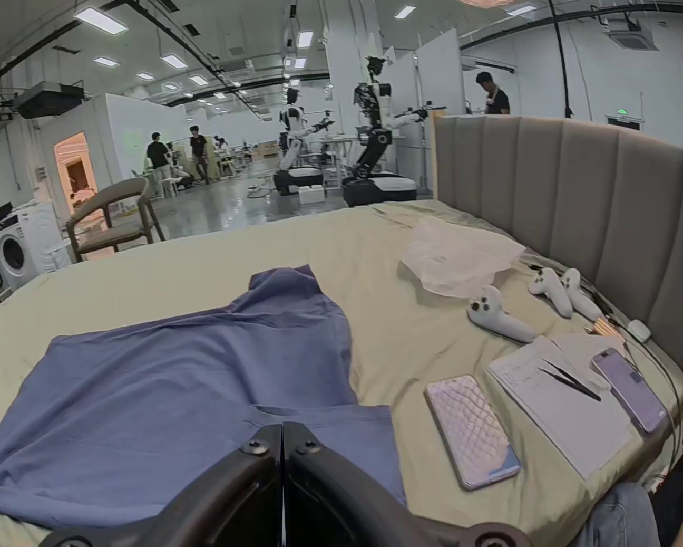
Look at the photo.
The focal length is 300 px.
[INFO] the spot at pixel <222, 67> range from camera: 6.41 m.
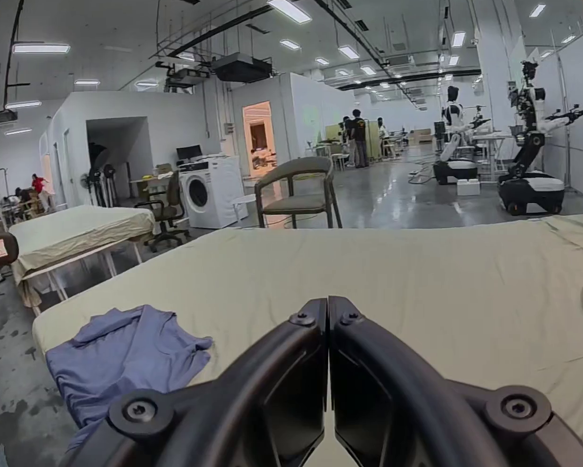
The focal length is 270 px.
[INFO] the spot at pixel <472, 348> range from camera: 0.42 m.
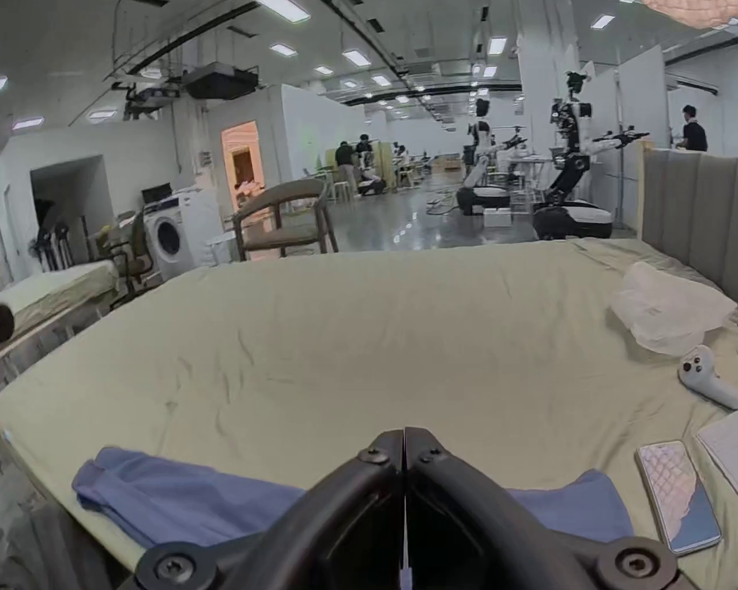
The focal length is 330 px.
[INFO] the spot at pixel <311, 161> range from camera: 7.39 m.
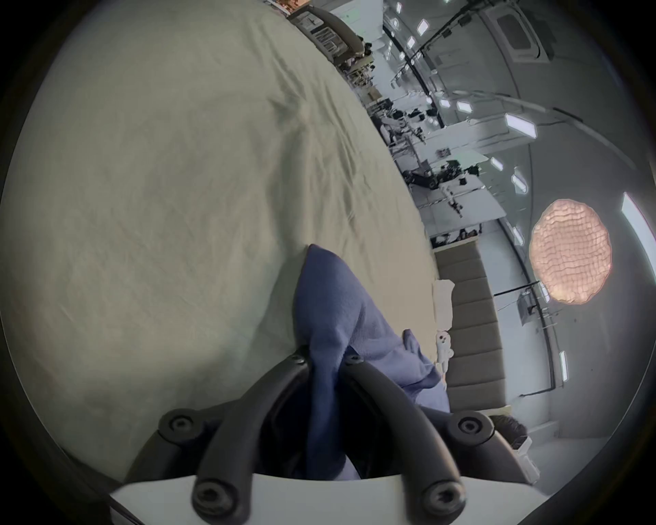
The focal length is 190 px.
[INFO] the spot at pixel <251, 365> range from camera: 0.08 m.
